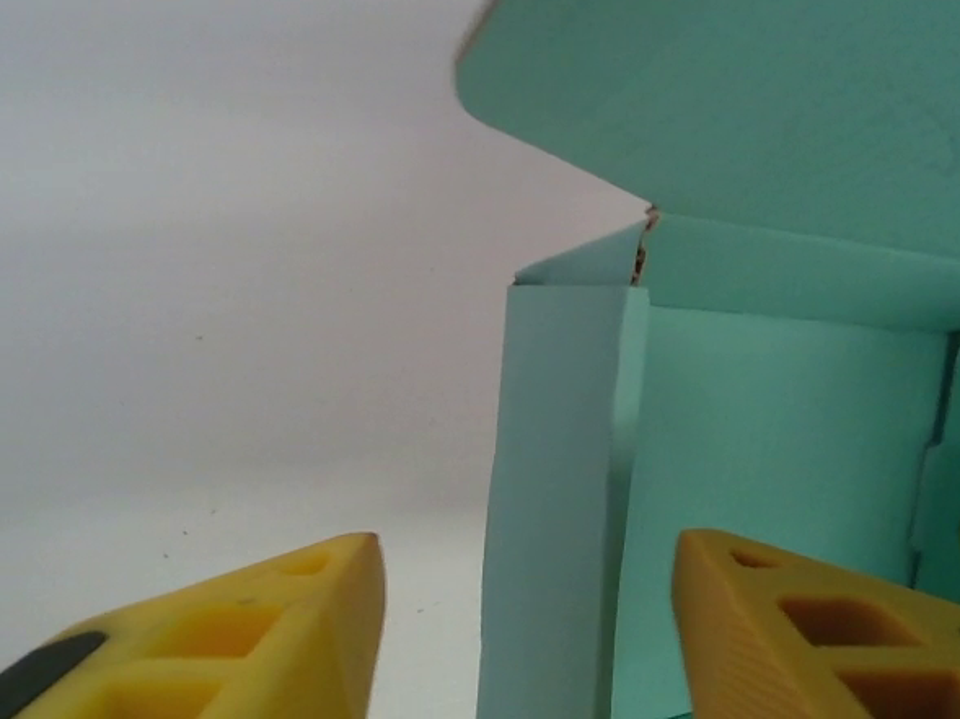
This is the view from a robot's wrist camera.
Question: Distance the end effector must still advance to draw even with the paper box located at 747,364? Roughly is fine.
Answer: 7 centimetres

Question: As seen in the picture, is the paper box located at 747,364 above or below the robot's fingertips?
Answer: above

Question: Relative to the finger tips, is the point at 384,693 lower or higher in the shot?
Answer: lower

